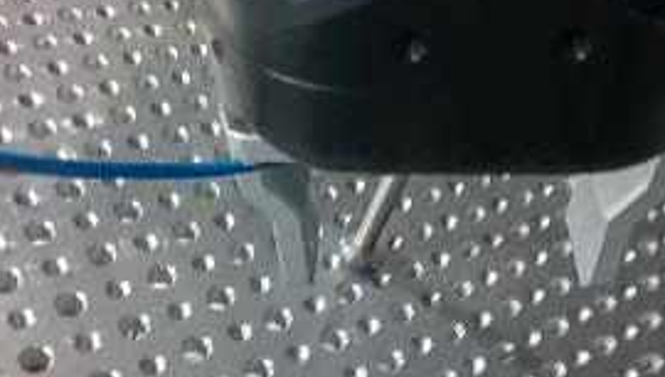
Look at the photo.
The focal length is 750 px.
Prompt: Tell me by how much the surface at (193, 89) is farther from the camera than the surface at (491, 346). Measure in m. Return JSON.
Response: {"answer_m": 0.043}

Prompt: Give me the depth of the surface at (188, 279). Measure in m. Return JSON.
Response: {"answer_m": 0.249}

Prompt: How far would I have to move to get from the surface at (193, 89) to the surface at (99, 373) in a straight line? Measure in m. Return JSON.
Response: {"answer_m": 0.125}

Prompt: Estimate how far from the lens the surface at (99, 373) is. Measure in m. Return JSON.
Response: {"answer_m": 0.223}

